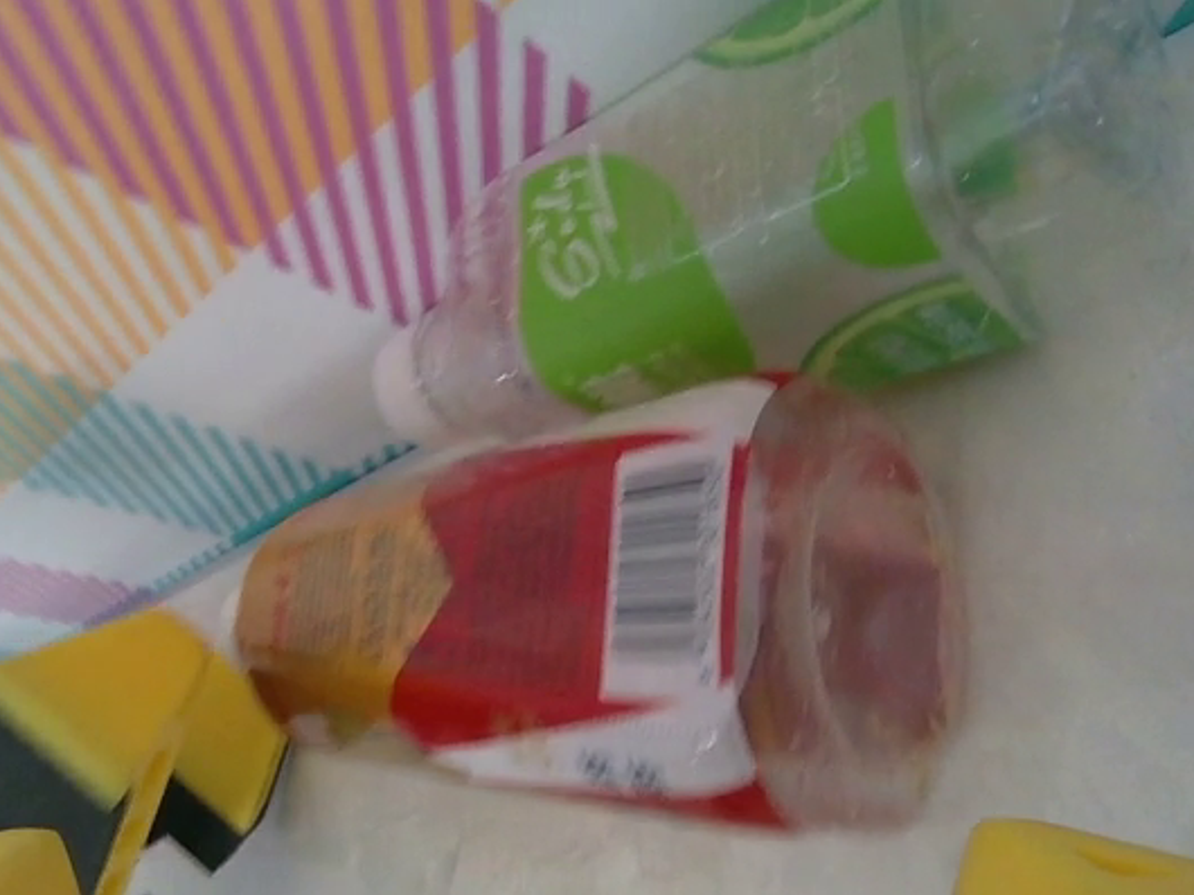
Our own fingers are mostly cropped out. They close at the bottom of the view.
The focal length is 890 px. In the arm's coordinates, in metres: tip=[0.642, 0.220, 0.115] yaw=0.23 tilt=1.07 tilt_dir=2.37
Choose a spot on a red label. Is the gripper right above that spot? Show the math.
Red label: pixel (566, 603)
Spot straight below the gripper: (883, 874)
Gap right in the image ≈ -0.013 m
Gap up in the image ≈ 0.038 m
Image right, in the arm's axes = (cos(yaw), sin(yaw)) = (cos(0.23), sin(0.23)) = (0.974, 0.228)
Image up, in the arm's axes = (-sin(yaw), cos(yaw)) = (-0.228, 0.974)
Move = gap right × image right + gap up × image up = -0.013 × (0.974, 0.228) + 0.038 × (-0.228, 0.974) = (-0.021, 0.034) m
Goal = tip + move = (0.642, 0.220) + (-0.021, 0.034) = (0.621, 0.254) m
Distance to move = √((-0.021)² + 0.034²) = 0.040 m
Lined up (within 0.02 m)? 0.040 ≥ 0.02, so no
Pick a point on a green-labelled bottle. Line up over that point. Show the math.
Green-labelled bottle: pixel (690, 264)
Spot straight below the gripper: (883, 874)
Gap right in the image ≈ 0.011 m (measured in the arm's xy plane; from this camera angle, the point appears left of the landing spot)
Gap up in the image ≈ 0.090 m
Image right, in the arm's axes = (cos(yaw), sin(yaw)) = (cos(0.23), sin(0.23)) = (0.974, 0.228)
Image up, in the arm's axes = (-sin(yaw), cos(yaw)) = (-0.228, 0.974)
Move = gap right × image right + gap up × image up = 0.011 × (0.974, 0.228) + 0.090 × (-0.228, 0.974) = (-0.010, 0.090) m
Goal = tip + move = (0.642, 0.220) + (-0.010, 0.090) = (0.632, 0.310) m
Distance to move = √((-0.010)² + 0.090²) = 0.091 m
Lined up before moving (within 0.02 m)? 0.091 ≥ 0.02, so no
